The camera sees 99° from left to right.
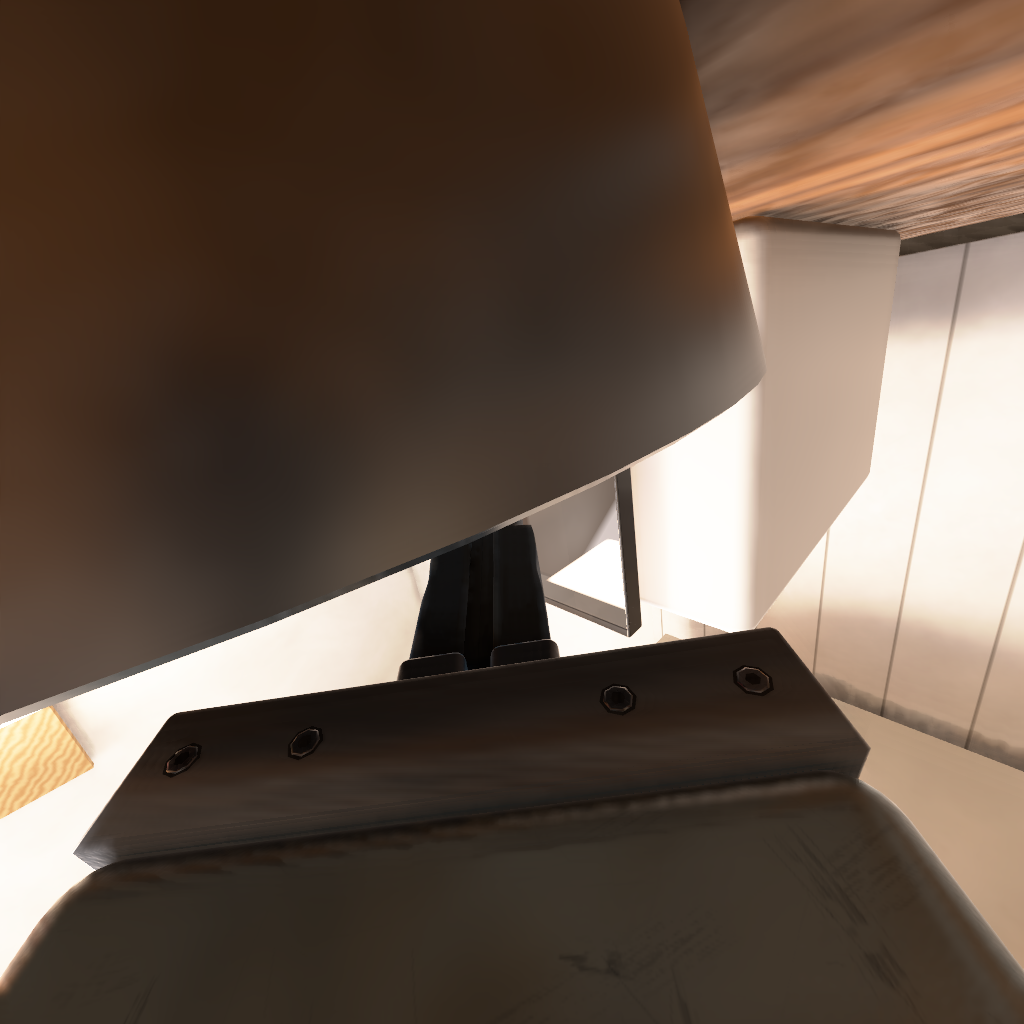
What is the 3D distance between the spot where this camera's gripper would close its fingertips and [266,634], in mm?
2380

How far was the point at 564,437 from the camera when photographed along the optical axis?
0.028 metres

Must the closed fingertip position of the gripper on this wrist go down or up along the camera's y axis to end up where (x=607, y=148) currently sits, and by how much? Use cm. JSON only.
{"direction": "up", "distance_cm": 3.0}

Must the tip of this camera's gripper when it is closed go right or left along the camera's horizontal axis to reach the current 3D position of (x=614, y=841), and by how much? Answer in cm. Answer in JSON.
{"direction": "right", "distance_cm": 1.7}

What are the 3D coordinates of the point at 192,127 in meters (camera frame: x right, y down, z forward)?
(-0.014, -0.016, 0.019)

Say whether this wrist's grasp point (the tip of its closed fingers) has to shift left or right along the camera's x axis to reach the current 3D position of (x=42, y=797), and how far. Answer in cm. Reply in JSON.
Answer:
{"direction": "left", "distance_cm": 179.3}

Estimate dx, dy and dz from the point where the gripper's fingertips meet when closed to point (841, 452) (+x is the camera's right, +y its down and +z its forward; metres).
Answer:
(0.317, -0.059, 0.257)

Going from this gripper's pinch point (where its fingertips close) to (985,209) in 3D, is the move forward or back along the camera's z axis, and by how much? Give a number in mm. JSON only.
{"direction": "forward", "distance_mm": 261}

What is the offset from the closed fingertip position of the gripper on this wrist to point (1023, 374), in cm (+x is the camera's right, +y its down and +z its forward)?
(69.6, -18.8, 43.4)

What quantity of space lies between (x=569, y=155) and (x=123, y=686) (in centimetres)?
248.3

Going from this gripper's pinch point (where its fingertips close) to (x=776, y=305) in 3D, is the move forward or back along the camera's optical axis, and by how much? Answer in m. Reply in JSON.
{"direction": "forward", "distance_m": 0.093}

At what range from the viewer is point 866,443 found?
48.5cm

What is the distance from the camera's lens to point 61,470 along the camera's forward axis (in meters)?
0.017

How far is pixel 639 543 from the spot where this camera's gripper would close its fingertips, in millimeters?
227

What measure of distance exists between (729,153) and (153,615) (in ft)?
0.574

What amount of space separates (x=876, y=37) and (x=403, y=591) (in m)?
2.691

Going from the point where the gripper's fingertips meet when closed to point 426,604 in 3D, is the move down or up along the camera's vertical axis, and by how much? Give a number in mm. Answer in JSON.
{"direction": "down", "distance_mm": 17}

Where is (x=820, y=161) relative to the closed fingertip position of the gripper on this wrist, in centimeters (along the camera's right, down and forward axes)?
(11.6, -12.7, 0.1)

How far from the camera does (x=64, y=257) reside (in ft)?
0.055

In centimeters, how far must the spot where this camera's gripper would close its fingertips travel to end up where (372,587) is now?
248.2
